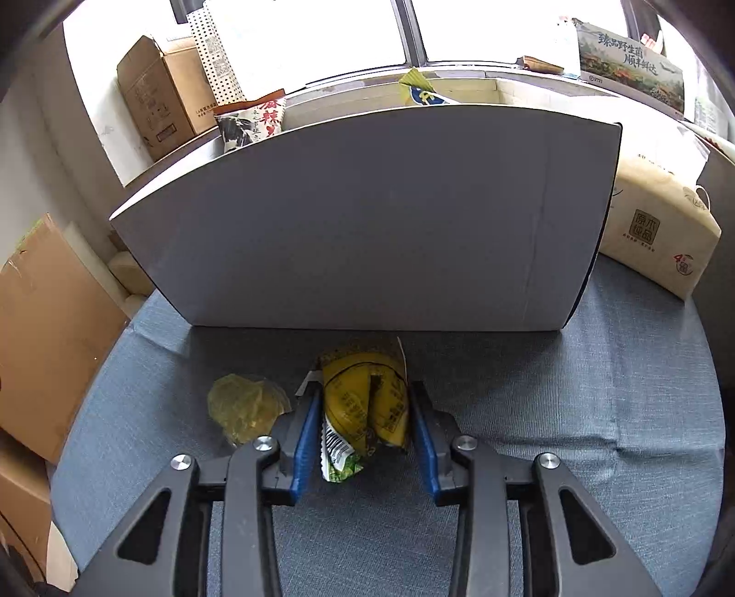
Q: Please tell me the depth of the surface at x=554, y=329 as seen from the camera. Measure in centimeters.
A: 13.6 centimetres
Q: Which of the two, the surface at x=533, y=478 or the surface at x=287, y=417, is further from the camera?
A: the surface at x=287, y=417
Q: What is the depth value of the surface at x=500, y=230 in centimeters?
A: 9.9 centimetres
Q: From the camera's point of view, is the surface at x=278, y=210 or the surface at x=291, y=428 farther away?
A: the surface at x=278, y=210
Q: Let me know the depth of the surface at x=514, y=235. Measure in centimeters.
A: 9.9 centimetres
